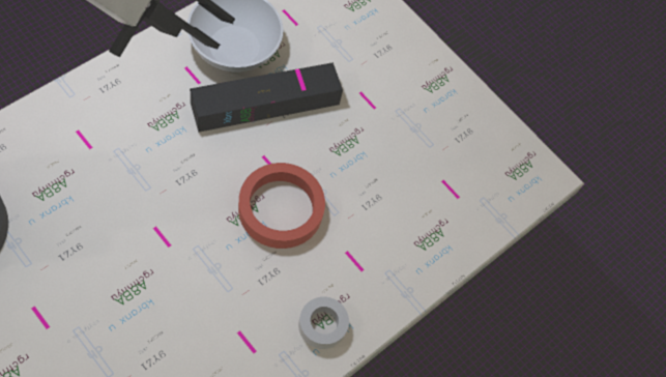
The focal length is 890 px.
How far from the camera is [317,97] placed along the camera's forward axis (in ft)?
3.614

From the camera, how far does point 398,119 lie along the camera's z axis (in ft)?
3.727

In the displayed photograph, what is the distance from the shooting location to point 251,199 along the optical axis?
1060mm

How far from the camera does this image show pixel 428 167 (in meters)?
1.110

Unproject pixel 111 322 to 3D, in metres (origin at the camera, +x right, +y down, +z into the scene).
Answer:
(-0.243, 0.147, 0.972)

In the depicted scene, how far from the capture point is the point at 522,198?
1.107 meters

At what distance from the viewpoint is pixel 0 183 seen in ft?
3.376

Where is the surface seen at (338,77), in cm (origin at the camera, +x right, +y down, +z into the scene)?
(0.6, -13.9, 111.0)

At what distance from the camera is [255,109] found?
1082 millimetres

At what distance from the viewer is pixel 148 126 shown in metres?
1.087

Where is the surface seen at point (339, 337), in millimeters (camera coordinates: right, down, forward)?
(7, 164, 977)

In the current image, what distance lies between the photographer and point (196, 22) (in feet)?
3.707
